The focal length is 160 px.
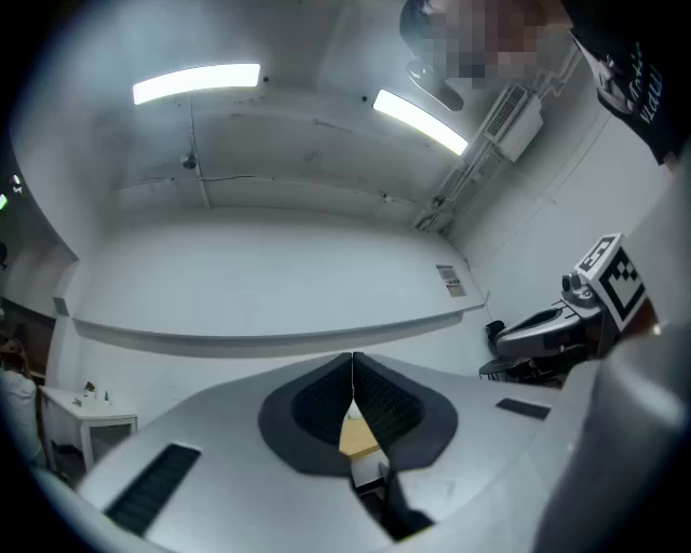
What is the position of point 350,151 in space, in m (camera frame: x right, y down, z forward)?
(0.020, -1.481, 1.682)

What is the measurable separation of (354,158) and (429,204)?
4.362 feet

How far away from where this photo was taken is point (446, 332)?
1.85m

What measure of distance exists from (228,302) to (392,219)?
2.46 metres

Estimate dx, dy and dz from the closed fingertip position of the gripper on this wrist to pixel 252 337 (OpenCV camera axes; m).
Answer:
(-0.761, 0.437, 1.006)

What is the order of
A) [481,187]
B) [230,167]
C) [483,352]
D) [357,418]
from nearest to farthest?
1. [357,418]
2. [230,167]
3. [483,352]
4. [481,187]

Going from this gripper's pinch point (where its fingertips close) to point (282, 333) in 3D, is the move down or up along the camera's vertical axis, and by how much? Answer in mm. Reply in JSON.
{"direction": "down", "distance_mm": 404}

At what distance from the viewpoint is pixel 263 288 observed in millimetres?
1335

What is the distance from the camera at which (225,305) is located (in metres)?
1.14

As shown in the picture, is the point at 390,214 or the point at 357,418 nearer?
the point at 357,418

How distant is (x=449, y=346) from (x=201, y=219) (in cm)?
340.3

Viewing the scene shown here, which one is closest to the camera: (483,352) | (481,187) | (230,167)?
(230,167)

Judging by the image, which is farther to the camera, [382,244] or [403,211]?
[403,211]

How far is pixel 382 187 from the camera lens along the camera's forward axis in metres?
2.16

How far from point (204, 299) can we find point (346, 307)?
125.1 centimetres

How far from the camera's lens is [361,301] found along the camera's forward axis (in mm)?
1562

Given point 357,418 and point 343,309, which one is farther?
point 343,309

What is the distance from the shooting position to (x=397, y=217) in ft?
8.19

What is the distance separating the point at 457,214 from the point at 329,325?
9.921 ft

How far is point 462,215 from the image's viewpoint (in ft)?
8.66

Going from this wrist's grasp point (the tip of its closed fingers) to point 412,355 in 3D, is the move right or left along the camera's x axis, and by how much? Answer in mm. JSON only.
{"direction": "right", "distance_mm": 672}

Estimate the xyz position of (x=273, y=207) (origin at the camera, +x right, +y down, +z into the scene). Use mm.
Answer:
(-986, -883, 1943)

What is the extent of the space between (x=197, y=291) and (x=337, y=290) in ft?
4.23

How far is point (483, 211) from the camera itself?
7.325 feet

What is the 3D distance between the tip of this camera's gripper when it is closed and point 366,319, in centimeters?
141.8

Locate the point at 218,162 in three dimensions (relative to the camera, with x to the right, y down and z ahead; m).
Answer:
(-1.512, -1.309, 1.365)

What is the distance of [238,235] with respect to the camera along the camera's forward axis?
5.075ft
